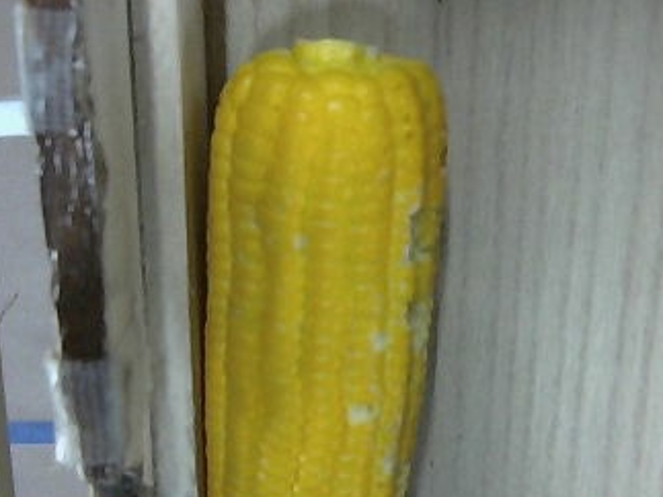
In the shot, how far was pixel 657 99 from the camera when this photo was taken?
0.771 feet

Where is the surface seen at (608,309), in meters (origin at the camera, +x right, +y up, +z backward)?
(0.074, -0.016, -0.252)

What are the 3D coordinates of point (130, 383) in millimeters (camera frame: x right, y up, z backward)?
(-38, -25, -185)

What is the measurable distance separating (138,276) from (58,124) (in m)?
0.038

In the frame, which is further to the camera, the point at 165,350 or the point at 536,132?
the point at 536,132

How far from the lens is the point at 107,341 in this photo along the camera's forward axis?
17.7 cm

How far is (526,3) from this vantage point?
0.228 m

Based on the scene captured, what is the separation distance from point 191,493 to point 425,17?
4.86 inches

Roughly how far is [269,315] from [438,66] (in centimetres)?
7.7

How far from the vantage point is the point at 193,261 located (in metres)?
0.204

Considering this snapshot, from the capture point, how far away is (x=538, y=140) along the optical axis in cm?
23.8

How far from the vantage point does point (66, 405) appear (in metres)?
0.179

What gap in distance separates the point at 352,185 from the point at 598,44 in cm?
8.2

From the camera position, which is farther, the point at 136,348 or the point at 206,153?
the point at 206,153

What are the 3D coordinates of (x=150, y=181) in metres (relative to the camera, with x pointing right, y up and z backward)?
(-0.035, 0.013, -0.187)

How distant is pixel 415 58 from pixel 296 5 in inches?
1.25

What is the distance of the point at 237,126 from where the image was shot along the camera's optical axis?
0.654ft

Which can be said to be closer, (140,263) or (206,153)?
(140,263)

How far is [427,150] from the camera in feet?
0.667

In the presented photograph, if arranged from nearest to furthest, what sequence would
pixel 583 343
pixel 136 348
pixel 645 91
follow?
pixel 136 348, pixel 645 91, pixel 583 343

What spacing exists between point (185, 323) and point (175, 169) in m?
0.034

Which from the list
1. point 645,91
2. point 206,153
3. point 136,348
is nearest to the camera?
point 136,348

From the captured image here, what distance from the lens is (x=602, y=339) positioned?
25.4 cm
